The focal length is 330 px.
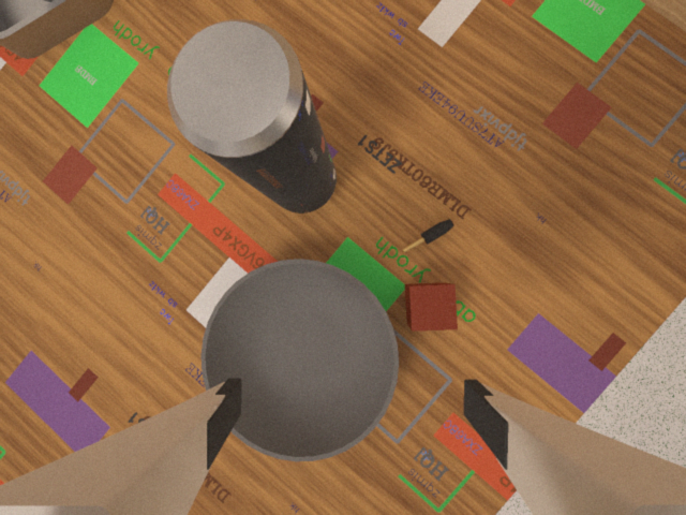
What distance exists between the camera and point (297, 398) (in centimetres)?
24.2

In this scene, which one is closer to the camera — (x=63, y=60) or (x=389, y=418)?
(x=389, y=418)

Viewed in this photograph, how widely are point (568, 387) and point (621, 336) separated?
52 mm

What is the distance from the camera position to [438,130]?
24.5cm

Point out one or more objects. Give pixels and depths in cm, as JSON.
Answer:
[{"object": "plug", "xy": [431, 234], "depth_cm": 23.4}, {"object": "can", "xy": [253, 112], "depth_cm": 11.8}, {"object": "bowl", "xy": [302, 358], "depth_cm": 24.4}, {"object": "block", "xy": [431, 306], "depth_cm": 21.3}]

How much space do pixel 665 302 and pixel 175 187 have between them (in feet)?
1.22

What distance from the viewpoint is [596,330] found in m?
0.23

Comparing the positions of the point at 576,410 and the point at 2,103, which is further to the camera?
the point at 2,103

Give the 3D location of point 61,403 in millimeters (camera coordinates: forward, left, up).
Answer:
(262, 227, -118)

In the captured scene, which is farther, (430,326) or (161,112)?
(161,112)

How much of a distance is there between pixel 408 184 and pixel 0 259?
34.1 centimetres

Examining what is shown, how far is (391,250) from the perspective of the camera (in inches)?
9.65

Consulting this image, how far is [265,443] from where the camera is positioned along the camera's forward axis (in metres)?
0.22

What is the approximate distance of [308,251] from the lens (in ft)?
0.82

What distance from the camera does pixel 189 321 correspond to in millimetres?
256

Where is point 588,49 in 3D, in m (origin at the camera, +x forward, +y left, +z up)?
(0.239, -0.181, 0.152)

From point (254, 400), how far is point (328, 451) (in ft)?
0.21

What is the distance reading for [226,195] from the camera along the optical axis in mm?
257
